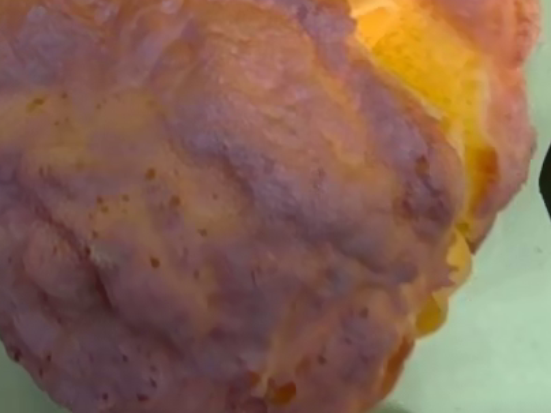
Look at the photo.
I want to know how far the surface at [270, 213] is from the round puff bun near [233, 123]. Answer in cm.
roughly 1.0 cm

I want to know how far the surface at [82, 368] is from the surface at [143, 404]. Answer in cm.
roughly 0.7 cm

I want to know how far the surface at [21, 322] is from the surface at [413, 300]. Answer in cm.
roughly 4.0 cm

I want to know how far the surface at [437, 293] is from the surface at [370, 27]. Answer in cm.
roughly 2.9 cm

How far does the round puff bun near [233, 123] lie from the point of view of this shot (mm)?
Roughly 81 mm.

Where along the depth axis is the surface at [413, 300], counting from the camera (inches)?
3.7 in or so.

